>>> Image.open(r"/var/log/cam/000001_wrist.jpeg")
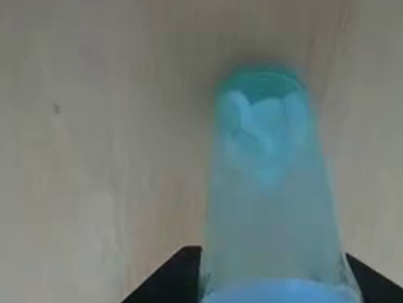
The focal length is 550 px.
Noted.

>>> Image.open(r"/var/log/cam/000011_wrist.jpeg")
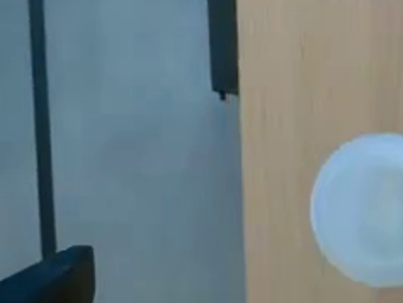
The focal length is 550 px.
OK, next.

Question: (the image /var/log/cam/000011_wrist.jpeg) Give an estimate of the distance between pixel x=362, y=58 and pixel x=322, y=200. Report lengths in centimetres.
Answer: 6.9 cm

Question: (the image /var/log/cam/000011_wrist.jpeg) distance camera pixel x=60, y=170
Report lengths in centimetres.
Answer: 165.2 cm

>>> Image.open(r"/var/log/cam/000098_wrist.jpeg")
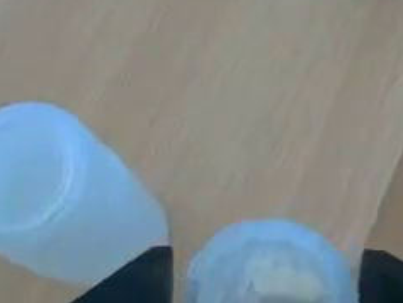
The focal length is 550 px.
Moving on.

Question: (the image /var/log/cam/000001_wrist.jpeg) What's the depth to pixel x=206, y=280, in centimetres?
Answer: 8.1 cm

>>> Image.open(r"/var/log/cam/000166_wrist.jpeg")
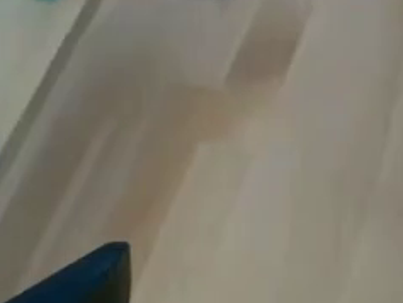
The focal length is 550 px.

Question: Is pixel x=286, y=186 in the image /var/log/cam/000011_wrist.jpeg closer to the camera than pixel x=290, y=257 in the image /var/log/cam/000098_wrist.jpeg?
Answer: No

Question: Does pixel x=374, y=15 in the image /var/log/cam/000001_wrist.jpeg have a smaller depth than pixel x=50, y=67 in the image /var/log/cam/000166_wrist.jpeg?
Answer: Yes

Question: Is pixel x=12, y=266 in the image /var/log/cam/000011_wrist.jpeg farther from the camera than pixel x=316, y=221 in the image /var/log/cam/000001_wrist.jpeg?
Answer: Yes

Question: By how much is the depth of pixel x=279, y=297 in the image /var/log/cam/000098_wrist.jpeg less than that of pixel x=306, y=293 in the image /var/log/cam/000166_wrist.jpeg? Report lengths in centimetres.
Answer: 28.0 cm

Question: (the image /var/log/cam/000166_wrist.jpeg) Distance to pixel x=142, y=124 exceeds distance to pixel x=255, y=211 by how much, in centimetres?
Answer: 6.5 cm

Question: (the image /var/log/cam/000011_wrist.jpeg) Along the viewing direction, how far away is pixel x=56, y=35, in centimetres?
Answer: 165.5 cm

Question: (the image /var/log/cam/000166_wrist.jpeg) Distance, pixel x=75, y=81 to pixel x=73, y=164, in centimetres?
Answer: 8.8 cm

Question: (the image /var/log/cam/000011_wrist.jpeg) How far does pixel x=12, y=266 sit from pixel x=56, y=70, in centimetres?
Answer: 65.6 cm

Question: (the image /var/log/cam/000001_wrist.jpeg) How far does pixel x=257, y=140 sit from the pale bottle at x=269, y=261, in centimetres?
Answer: 2.8 cm

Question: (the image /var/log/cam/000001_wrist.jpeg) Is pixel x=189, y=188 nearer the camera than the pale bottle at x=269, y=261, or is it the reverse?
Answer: The pale bottle at x=269, y=261

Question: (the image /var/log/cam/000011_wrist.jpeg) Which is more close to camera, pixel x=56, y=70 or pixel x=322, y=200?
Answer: Pixel x=322, y=200

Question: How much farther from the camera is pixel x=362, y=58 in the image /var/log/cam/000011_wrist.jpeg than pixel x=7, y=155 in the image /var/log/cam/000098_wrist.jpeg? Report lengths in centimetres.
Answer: 6.3 cm

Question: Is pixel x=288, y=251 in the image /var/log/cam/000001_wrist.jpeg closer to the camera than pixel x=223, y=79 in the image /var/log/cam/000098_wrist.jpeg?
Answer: Yes

